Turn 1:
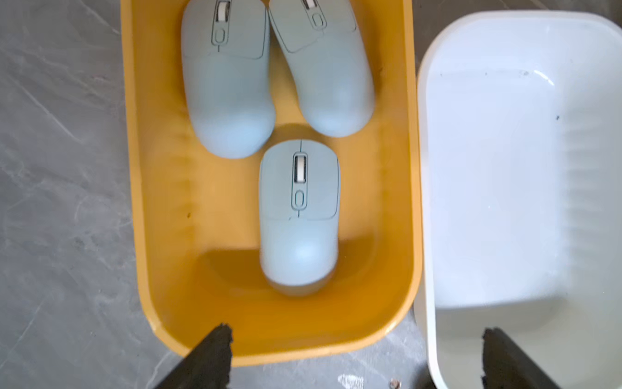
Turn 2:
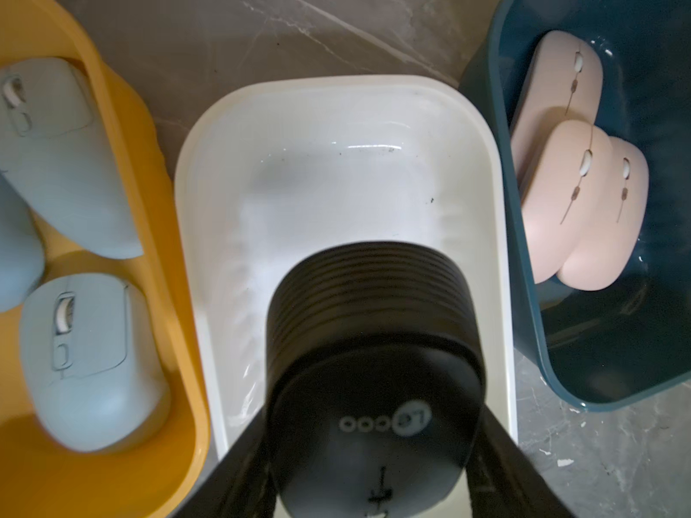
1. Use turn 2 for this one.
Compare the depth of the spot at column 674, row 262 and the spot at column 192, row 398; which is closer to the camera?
spot at column 192, row 398
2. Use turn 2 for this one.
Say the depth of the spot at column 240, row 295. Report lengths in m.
0.206
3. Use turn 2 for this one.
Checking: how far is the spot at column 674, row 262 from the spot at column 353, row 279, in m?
0.287
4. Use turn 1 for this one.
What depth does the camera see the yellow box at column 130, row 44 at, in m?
0.177
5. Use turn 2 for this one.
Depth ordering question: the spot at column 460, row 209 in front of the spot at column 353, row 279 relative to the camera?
No
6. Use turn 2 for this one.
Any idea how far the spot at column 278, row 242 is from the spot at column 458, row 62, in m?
0.178
